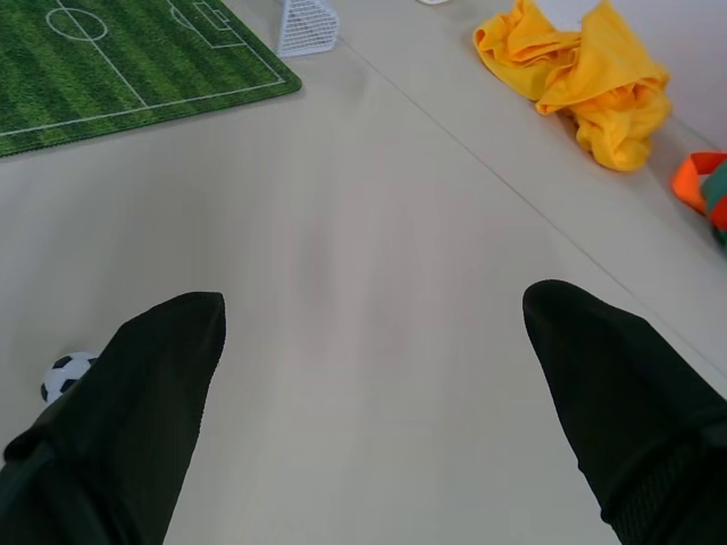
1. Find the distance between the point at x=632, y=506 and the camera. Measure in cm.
About 6.6 cm.
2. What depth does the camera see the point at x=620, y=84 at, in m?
About 0.436 m.
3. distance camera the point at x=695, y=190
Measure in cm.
About 47.9 cm.
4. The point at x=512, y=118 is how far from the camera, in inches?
About 18.1 in.
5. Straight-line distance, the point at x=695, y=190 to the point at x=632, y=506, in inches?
About 21.3 in.
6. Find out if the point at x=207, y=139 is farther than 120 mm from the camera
Yes.
